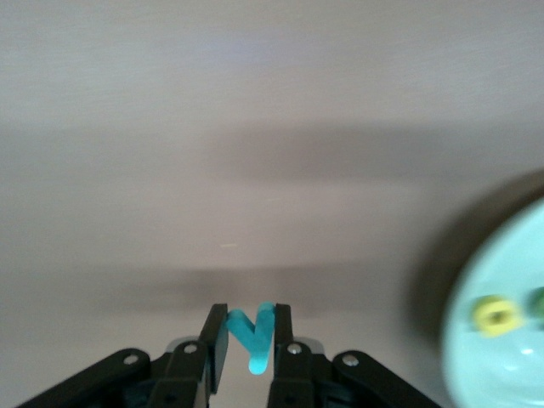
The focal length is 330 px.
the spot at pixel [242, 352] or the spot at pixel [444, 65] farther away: spot at pixel [242, 352]
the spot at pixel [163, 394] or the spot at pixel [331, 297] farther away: spot at pixel [331, 297]
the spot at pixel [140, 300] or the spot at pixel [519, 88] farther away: spot at pixel [140, 300]
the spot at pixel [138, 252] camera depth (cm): 20
